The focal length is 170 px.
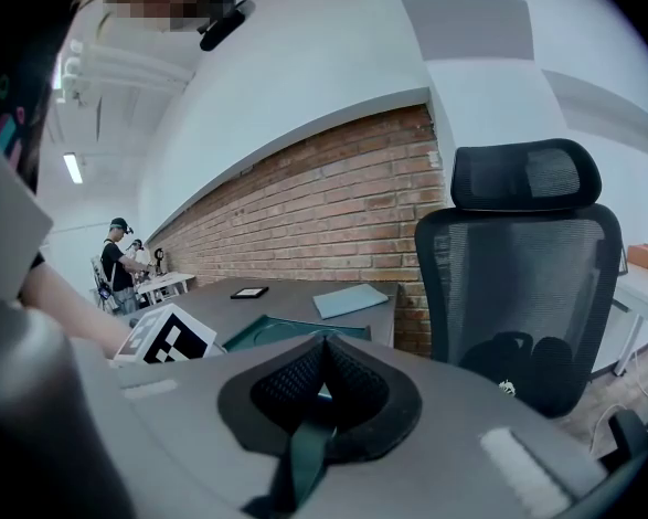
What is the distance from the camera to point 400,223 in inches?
22.84

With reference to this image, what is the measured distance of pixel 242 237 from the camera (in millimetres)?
1017

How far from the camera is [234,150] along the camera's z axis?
0.72 m

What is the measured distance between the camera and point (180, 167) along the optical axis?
42.98 inches

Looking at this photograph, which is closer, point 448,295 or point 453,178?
point 453,178

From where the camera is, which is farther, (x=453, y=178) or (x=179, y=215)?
(x=179, y=215)

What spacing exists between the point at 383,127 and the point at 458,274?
0.58 metres

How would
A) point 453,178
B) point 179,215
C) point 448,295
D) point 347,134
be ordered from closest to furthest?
point 453,178 < point 448,295 < point 347,134 < point 179,215

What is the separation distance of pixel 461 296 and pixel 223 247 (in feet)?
4.53

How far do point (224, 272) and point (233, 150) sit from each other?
2.947 feet

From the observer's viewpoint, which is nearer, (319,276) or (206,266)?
(319,276)

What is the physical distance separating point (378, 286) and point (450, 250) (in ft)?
1.11

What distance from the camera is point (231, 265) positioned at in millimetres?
1150

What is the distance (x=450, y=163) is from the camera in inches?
14.27

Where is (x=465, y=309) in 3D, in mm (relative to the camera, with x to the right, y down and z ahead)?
(311, 114, 295)

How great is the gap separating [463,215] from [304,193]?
2.075 feet

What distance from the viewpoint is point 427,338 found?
61.9 cm

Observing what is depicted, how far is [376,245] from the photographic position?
0.64 m

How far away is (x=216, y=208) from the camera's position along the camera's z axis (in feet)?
3.61

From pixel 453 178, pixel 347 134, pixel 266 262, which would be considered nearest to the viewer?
pixel 453 178

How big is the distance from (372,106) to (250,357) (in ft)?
2.30

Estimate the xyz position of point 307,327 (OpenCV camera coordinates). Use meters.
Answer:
(-0.032, 0.132, 0.310)

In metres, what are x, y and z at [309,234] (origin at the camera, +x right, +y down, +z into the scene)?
(-0.068, -0.117, 0.773)
